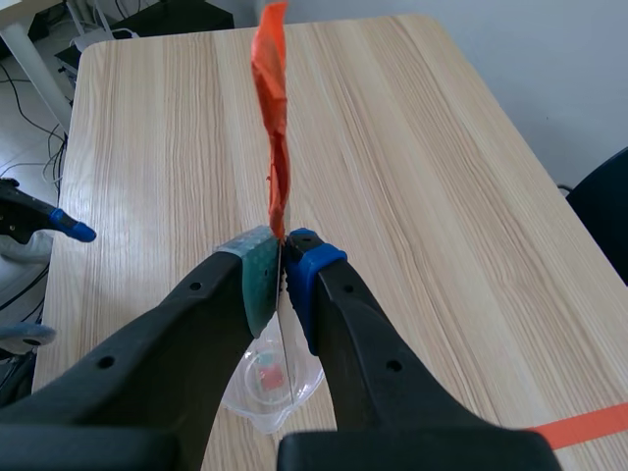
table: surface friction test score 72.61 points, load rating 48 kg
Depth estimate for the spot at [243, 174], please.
about 0.482 metres
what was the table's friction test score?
72.61 points
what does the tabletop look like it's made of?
wood or wood laminate
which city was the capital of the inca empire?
cusco
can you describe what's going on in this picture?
a dark gripper with blue and teal pads on its tips is pinching something thin with an orange strip at the top, above a light table. a clear round container sits behind it with something red showing inside. part of another dark device with a blue tip is at the left, and there are cables on the floor.
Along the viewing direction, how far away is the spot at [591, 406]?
about 0.350 metres
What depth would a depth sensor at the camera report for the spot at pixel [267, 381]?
about 0.344 metres
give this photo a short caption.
a gripper holds up a thin orange strip over a table.
